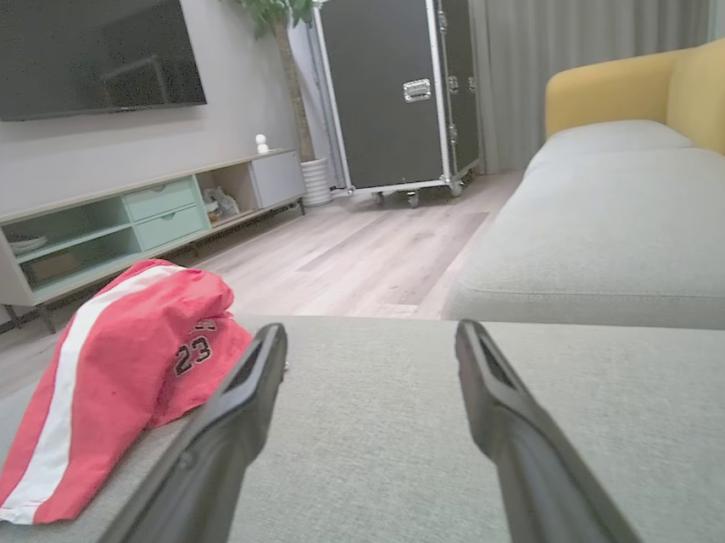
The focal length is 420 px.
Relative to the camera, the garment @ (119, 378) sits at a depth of 33.3 cm.
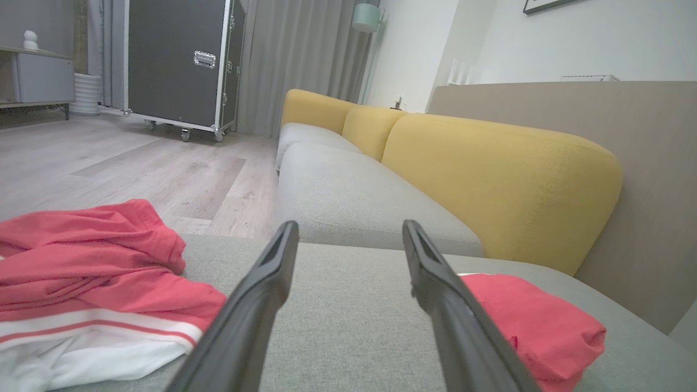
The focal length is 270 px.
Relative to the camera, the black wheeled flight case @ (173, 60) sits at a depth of 200.7 cm.
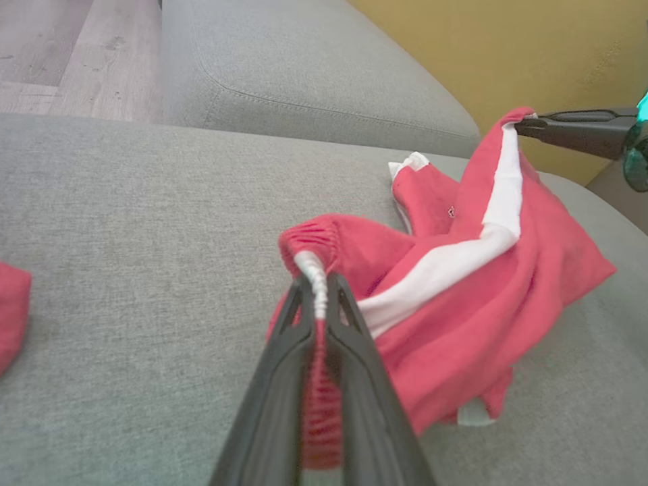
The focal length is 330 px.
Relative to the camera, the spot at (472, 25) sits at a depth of 74.3 cm.
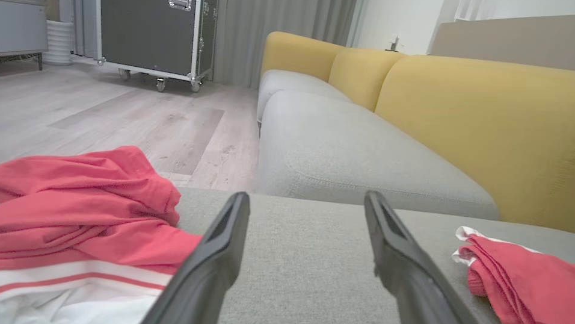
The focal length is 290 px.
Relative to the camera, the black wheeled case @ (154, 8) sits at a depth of 221.1 cm.
